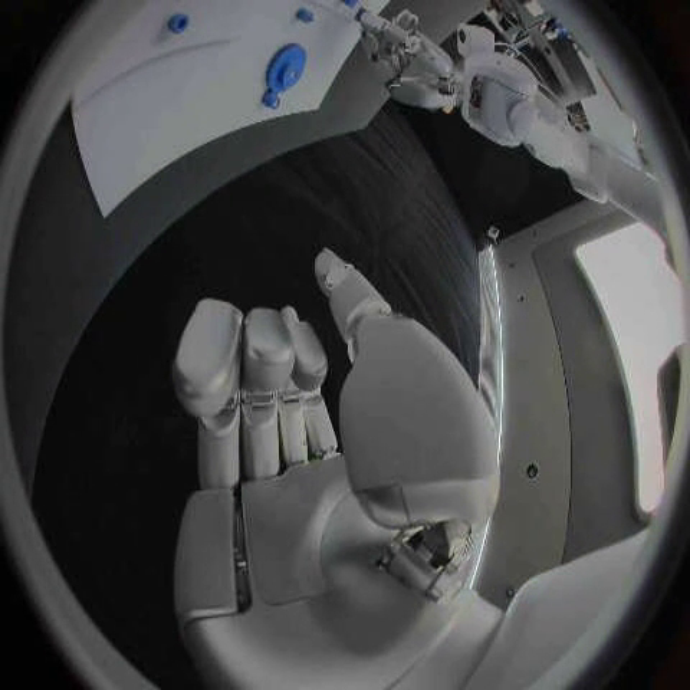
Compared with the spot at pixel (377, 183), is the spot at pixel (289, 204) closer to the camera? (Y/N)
Y
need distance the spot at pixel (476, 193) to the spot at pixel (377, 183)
2.271 meters
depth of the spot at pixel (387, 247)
1.021 meters
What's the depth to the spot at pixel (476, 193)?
2.115 meters
